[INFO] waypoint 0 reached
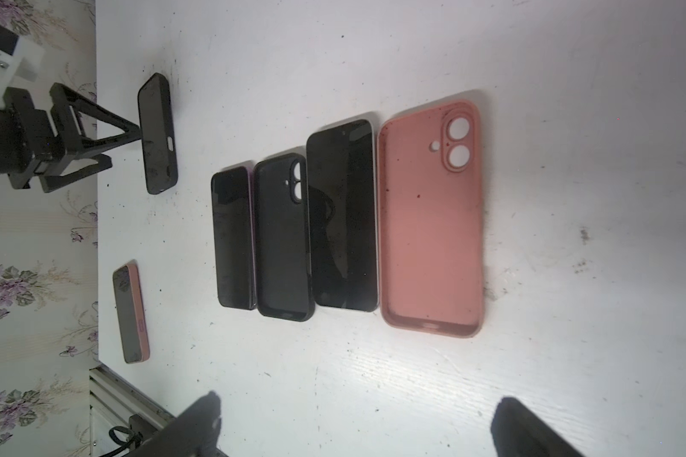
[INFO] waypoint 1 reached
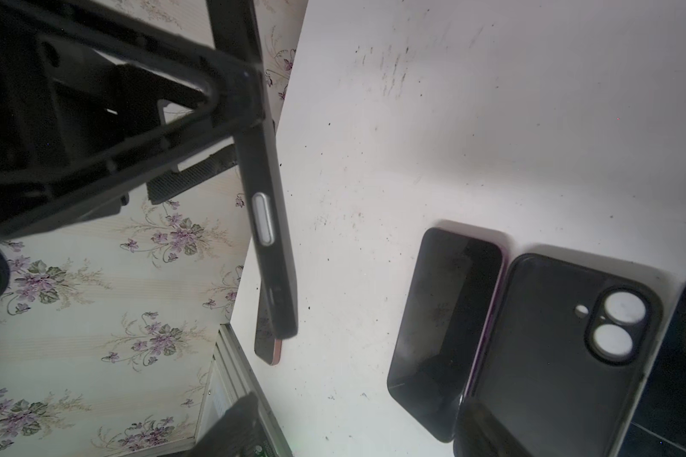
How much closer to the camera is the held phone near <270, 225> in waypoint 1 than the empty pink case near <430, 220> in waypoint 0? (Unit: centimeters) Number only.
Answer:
10.5
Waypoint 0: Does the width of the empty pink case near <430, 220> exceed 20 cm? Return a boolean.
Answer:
false
